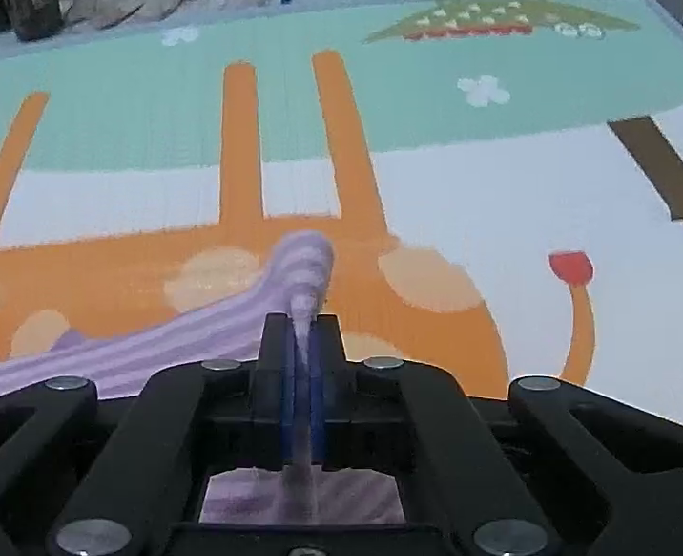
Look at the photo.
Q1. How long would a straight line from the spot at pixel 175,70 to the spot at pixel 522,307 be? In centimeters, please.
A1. 31.2 cm

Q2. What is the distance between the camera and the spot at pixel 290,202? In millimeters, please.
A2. 373 mm

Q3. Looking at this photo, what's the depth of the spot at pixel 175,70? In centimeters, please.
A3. 48.3 cm

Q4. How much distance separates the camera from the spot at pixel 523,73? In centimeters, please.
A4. 45.7 cm

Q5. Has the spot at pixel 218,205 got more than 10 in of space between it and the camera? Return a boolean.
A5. true

